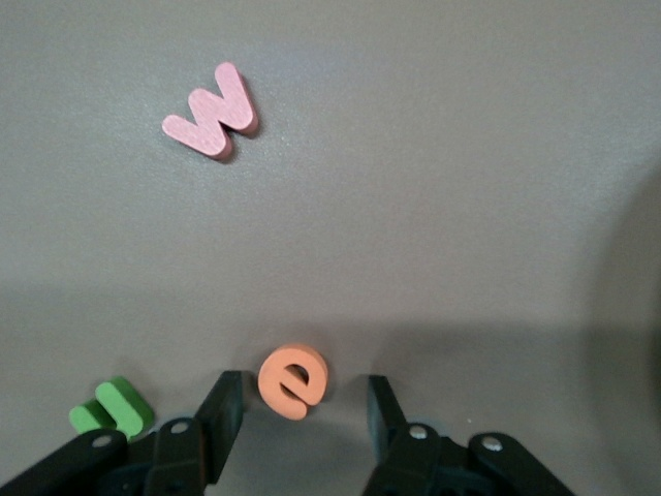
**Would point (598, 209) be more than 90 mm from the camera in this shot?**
Yep

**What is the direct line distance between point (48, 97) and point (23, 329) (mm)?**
Approximately 95 mm.

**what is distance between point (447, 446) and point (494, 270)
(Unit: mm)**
Around 67 mm, point to point.

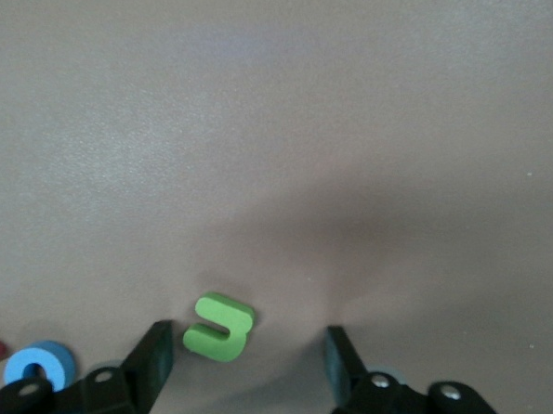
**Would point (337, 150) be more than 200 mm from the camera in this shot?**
Nope

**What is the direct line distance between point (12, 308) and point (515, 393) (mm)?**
Approximately 218 mm.

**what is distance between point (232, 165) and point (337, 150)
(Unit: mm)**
Around 43 mm, point to point.

